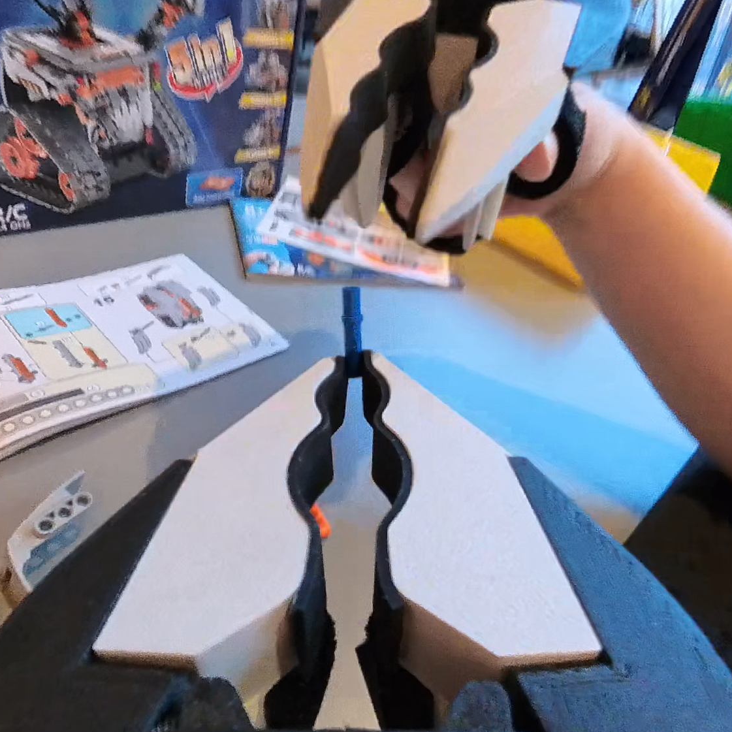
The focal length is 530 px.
distance camera to point (x=4, y=155): 0.35 m
distance camera to point (x=516, y=628): 0.06 m
distance camera to the robot kit box at (x=37, y=4): 0.31 m
distance camera to the small blue pin at (x=350, y=322): 0.14 m
distance camera to the grey table at (x=138, y=228): 0.42 m
distance camera to point (x=499, y=535): 0.08 m
